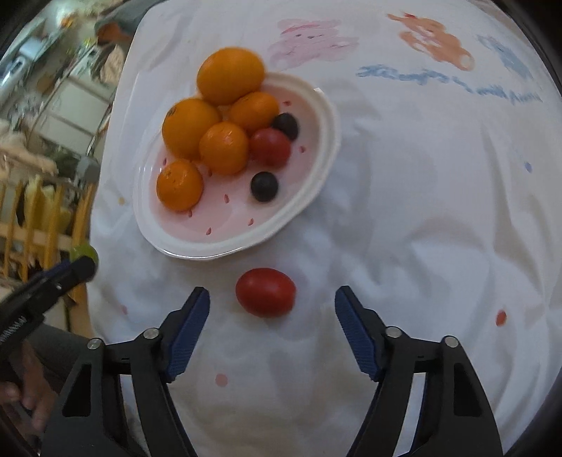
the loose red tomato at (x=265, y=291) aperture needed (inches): 1.5
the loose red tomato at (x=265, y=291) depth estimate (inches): 4.9
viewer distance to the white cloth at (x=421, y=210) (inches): 4.5
